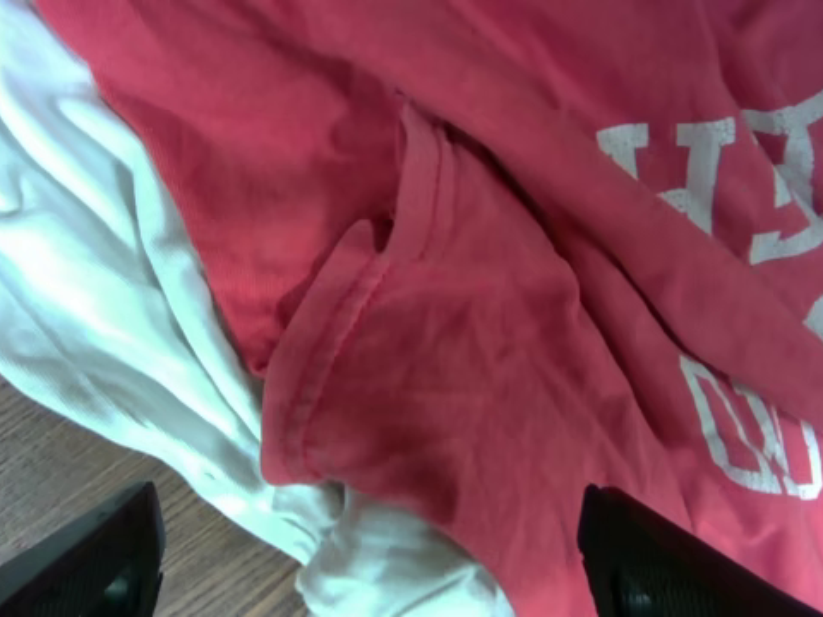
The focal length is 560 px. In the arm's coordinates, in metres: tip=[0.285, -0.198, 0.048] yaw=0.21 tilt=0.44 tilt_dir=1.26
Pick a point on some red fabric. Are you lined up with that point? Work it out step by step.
Red fabric: at (520, 324)
Spot straight below the gripper: (349, 449)
Offset right in the picture ≈ 0.050 m
Offset up in the picture ≈ 0.027 m
Picture right, in the arm's axes = (cos(yaw), sin(yaw)) = (cos(0.21), sin(0.21)) = (0.978, 0.208)
Picture up, in the arm's axes = (-sin(yaw), cos(yaw)) = (-0.208, 0.978)
Move = offset right × picture right + offset up × picture up = 0.050 × (0.978, 0.208) + 0.027 × (-0.208, 0.978) = (0.043, 0.037) m
New position = tip + move = (0.285, -0.198) + (0.043, 0.037) = (0.328, -0.161) m
Distance to move = √(0.043² + 0.037²) = 0.057 m
Lined up (within 0.02 m)? 0.057 ≥ 0.02, so no
